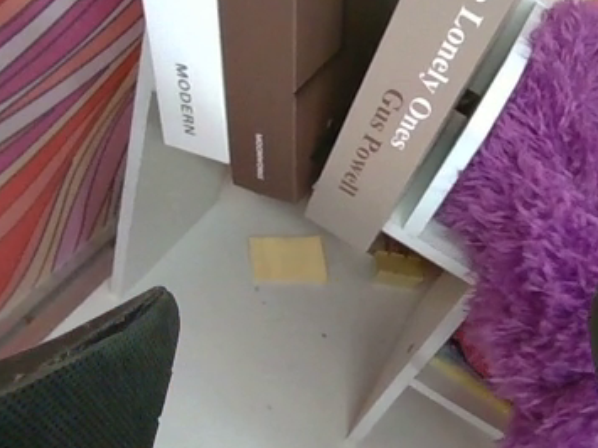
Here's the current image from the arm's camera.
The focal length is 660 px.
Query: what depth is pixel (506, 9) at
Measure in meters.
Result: 0.262
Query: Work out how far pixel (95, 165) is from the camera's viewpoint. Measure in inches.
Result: 24.2
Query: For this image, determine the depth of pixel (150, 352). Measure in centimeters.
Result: 13.7
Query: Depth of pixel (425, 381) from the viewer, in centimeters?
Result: 49.3
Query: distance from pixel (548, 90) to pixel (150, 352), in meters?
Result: 0.296
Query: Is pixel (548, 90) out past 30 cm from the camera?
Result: Yes.
